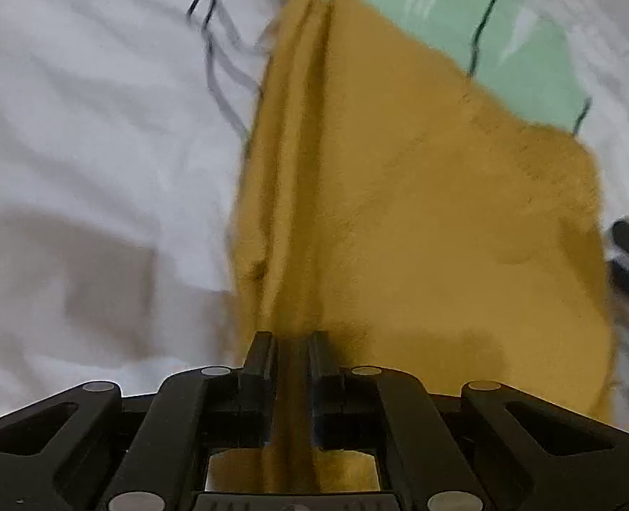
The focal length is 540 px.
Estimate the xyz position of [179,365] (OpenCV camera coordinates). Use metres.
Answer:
(-0.040, 0.033, 0.157)

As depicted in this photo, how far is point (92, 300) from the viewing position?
148mm

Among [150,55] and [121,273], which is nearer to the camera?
[121,273]

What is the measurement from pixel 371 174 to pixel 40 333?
121 millimetres

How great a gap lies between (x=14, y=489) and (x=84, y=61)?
151mm

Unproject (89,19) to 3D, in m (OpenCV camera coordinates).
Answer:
(-0.082, -0.086, 0.172)

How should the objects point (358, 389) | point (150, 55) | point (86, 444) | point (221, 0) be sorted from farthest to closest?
point (221, 0) → point (150, 55) → point (358, 389) → point (86, 444)

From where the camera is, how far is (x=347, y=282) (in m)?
0.173

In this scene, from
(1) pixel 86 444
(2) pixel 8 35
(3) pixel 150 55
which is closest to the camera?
(1) pixel 86 444

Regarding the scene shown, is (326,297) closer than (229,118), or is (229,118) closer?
(326,297)

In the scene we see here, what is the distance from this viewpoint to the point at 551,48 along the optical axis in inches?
13.54

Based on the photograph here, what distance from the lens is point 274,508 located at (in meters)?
0.062

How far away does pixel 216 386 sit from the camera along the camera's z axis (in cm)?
10.0

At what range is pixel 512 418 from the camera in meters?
0.083

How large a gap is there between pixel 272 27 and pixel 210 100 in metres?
0.059

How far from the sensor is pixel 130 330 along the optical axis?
15.2 centimetres

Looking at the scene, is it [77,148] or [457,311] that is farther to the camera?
[457,311]

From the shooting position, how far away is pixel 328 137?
0.192 meters

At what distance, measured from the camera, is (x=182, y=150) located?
0.179 meters

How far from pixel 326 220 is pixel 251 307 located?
3.8 centimetres

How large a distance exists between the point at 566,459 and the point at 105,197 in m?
0.143

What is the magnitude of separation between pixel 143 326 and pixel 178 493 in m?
0.098

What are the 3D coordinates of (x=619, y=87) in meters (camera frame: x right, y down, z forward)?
(0.286, -0.151, 0.428)
